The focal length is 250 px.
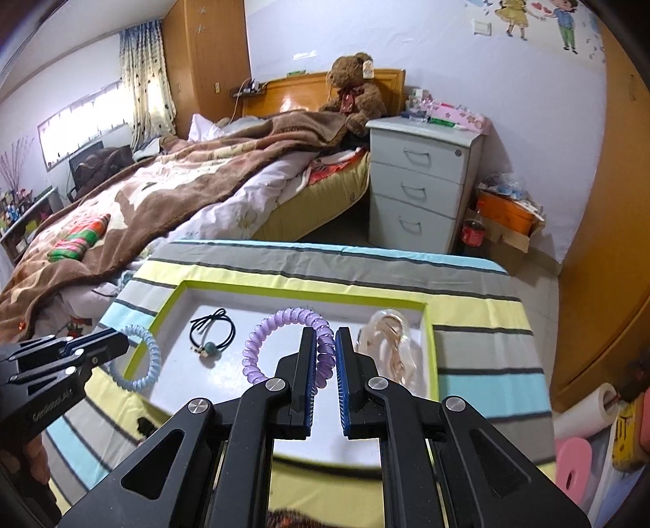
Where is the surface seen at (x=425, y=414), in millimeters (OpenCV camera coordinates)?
(31, 43, 63)

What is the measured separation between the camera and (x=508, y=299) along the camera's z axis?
0.252m

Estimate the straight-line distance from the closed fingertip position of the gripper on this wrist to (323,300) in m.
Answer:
0.118

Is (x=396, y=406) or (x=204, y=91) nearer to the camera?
(x=396, y=406)

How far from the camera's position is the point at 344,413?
0.224 ft

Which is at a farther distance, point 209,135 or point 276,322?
point 209,135

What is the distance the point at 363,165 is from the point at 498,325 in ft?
2.857

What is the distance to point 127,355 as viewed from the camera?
8.77 inches

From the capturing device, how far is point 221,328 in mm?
252

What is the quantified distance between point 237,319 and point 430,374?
0.202 m

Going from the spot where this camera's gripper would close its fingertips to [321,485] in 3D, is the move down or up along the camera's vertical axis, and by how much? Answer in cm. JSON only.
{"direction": "down", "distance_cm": 12.3}

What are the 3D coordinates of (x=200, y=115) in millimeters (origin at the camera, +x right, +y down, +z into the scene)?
(-987, -1269, 1540)

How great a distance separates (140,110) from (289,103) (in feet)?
5.279

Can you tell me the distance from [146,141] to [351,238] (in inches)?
92.48

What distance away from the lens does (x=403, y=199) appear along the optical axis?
0.922 m

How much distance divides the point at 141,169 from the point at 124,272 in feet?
3.814

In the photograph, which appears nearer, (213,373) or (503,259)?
(213,373)

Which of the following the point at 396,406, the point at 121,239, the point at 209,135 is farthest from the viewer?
the point at 209,135

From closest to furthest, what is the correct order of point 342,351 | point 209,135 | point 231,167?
1. point 342,351
2. point 231,167
3. point 209,135

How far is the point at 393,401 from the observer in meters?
0.065

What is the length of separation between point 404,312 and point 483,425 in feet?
0.622

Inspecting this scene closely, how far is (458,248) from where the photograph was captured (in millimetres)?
978

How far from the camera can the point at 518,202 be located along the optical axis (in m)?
0.823

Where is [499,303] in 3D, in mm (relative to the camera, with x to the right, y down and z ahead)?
(217, 37, 251)

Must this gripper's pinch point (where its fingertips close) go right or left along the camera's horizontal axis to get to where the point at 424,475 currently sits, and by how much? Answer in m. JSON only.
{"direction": "right", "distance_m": 0.021}

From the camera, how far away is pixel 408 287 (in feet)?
0.932

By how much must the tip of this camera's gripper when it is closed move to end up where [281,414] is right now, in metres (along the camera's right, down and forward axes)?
(-0.013, 0.005, -0.064)
